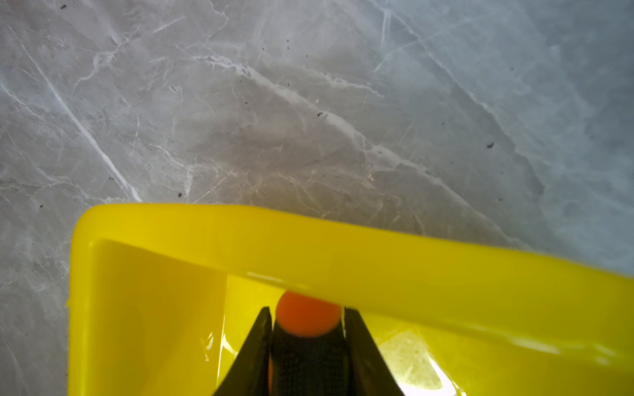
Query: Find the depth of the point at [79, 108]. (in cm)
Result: 17.8
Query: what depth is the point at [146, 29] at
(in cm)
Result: 15.9
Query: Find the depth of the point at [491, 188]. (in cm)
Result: 10.3
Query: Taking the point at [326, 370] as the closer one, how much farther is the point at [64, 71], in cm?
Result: 11.1
